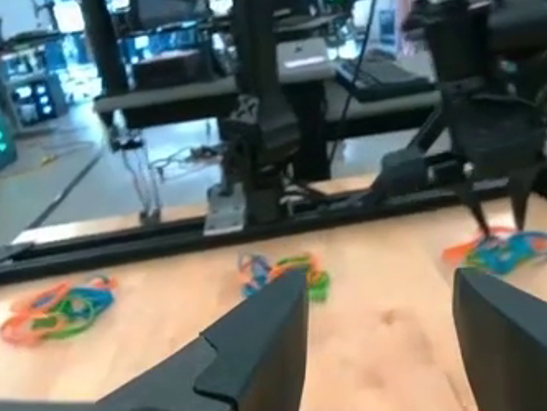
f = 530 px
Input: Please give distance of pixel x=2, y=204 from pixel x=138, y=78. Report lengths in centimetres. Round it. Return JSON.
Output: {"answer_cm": 320}
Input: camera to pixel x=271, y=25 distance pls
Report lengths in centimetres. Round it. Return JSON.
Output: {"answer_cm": 61}
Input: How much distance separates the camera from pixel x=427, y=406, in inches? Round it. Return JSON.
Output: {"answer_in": 15}
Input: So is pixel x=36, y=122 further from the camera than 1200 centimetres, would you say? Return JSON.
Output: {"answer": false}
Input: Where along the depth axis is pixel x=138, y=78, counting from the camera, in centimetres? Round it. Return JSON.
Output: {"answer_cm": 106}
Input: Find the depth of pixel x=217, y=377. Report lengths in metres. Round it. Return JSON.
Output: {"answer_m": 0.06}
